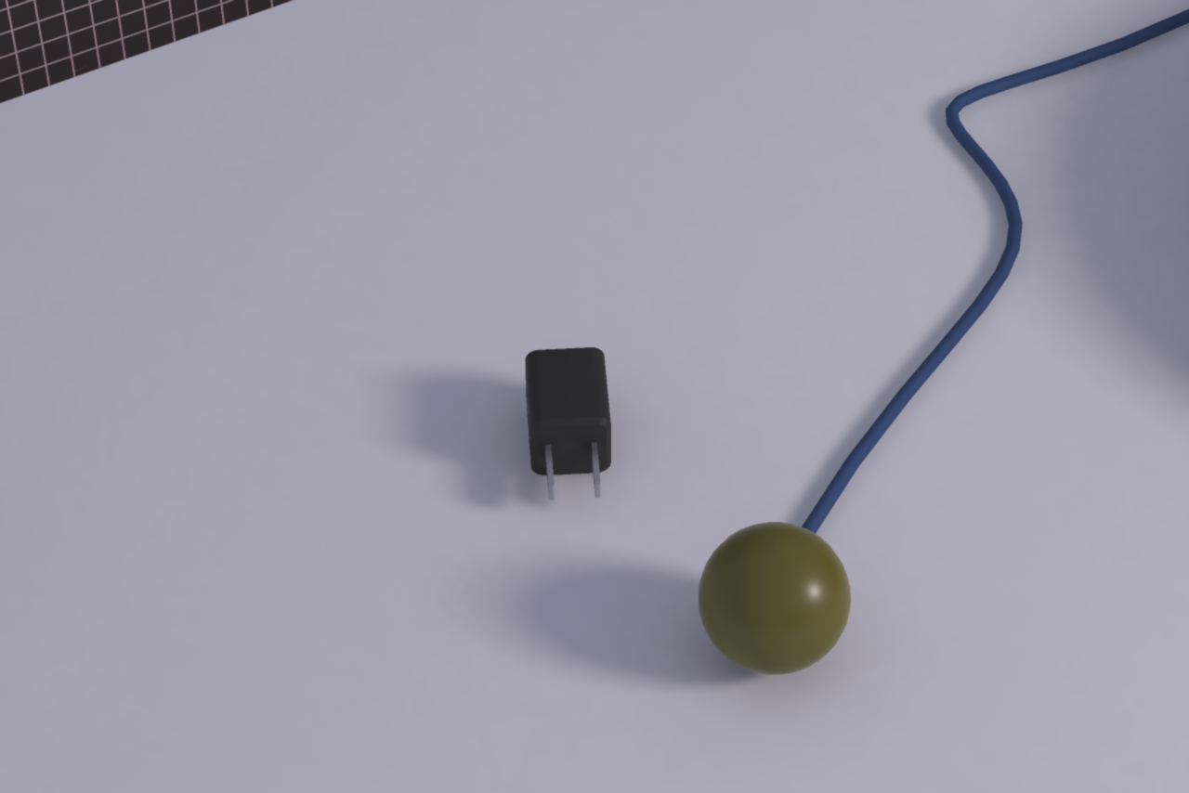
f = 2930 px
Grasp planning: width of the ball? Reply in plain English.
The width of the ball is 3.9 centimeters.
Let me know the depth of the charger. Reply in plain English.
Measured from the camera, the charger is 80.7 centimeters away.
